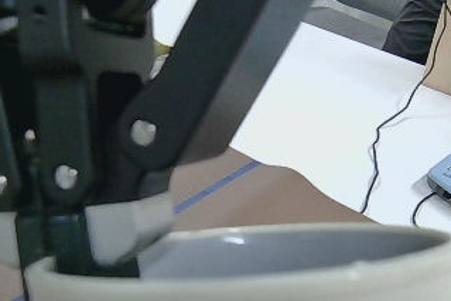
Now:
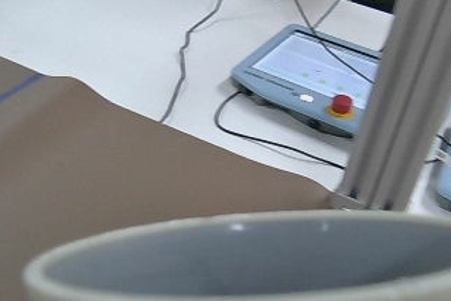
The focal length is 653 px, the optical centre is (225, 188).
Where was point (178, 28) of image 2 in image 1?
[369, 124]
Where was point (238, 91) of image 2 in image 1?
[433, 192]
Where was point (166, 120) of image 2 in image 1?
[365, 214]
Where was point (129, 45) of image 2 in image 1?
[321, 137]
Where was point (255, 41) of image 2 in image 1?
[446, 142]
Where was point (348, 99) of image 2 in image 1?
out of view
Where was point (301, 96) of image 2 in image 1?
out of view
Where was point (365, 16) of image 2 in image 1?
out of view
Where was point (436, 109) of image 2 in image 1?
out of view
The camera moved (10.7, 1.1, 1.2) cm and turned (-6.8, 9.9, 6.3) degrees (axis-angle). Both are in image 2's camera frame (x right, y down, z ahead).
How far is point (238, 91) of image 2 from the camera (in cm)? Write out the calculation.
Same point in image 1: (433, 192)
Lens distortion: small
With the camera's turn undone = (433, 192) rotated by (6.8, -9.9, -6.3) degrees = (310, 99)
Parallax in x = 310 − 238 = 72 px
Pixels from centre = 310 − 225 = 85 px
Depth = (focal length × move right − pixels from centre × move ahead) / parallax = (653 × 10.7 − 85 × 1.2) / 72 = (6987.1 − 102) / 72 = 6885.1 / 72 = 95.6 cm
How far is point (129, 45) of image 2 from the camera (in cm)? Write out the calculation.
Same point in image 1: (321, 137)
Lens distortion: small
With the camera's turn undone = (321, 137) rotated by (6.8, -9.9, -6.3) degrees = (198, 55)
Parallax in x = 198 − 129 = 69 px
Pixels from centre = 198 − 225 = -27 px
Depth = (focal length × move right − pixels from centre × move ahead) / parallax = (653 × 10.7 − (-27) × 1.2) / 69 = (6987.1 − (-32.4)) / 69 = 7019.5 / 69 = 101.7 cm
